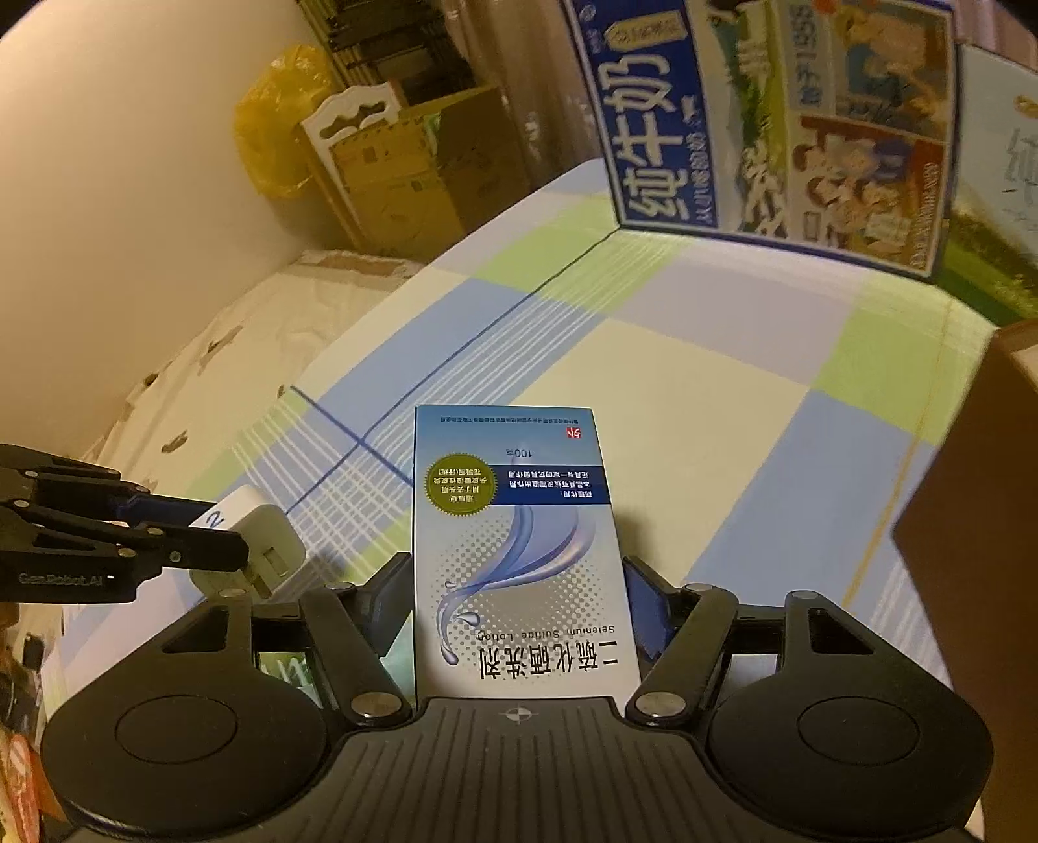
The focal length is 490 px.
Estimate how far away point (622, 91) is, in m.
0.282
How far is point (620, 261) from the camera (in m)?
0.361
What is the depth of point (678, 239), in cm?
36.2
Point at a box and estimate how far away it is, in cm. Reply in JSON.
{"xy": [520, 593], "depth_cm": 11.7}
